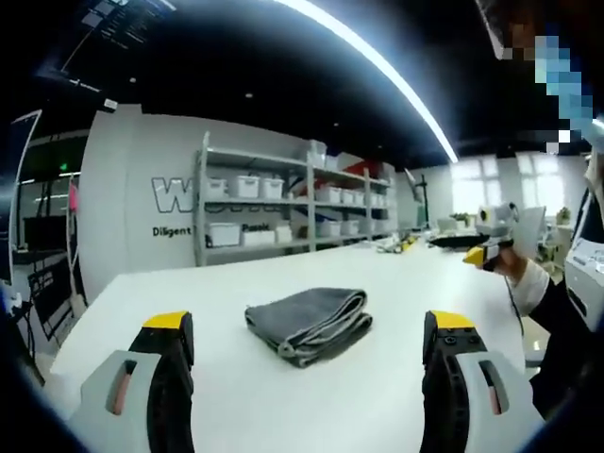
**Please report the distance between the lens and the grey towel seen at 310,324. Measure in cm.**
About 29.7 cm.

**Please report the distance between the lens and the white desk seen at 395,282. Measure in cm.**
About 60.0 cm.

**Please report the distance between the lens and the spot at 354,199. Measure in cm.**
About 364.0 cm.

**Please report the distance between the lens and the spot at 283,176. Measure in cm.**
About 324.7 cm.

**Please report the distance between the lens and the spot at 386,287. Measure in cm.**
About 56.9 cm.

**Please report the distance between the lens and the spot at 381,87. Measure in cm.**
About 220.4 cm.

